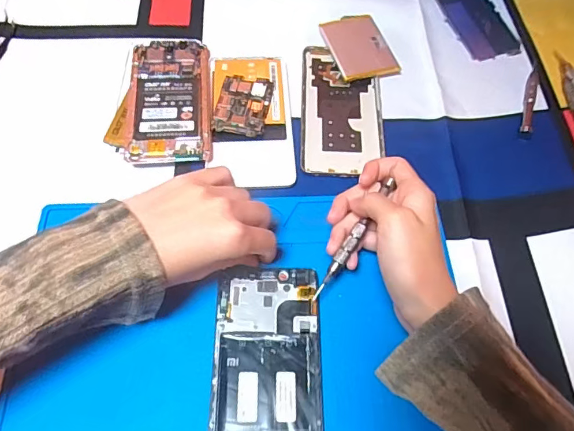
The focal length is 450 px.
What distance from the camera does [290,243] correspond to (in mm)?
357

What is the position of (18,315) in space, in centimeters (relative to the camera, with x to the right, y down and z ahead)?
(-13.4, 5.0, 22.6)

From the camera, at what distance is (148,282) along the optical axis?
0.261 m

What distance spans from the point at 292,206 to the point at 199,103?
0.429 feet

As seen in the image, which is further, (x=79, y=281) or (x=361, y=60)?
(x=361, y=60)

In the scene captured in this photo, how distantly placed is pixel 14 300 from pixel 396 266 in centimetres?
20.9

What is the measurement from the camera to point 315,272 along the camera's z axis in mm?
342

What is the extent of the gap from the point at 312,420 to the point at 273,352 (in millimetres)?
50

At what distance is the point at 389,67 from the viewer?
44.2cm

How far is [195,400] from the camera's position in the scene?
0.301m

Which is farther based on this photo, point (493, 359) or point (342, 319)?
point (342, 319)

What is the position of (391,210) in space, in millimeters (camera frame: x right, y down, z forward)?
(66, -3, 284)

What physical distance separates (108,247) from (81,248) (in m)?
0.014

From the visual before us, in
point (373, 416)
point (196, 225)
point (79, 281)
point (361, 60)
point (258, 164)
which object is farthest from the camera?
point (361, 60)

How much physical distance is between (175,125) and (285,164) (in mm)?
102

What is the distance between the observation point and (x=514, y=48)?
474 mm

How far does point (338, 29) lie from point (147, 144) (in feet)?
0.768

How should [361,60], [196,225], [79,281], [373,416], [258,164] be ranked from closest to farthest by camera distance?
[79,281], [196,225], [373,416], [258,164], [361,60]

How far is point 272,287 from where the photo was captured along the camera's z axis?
33.6 centimetres

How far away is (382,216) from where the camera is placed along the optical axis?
285 mm

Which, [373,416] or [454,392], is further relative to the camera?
[373,416]

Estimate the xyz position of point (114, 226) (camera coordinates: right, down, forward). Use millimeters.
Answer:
(-98, 6, 255)

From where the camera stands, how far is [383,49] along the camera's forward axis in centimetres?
45.6
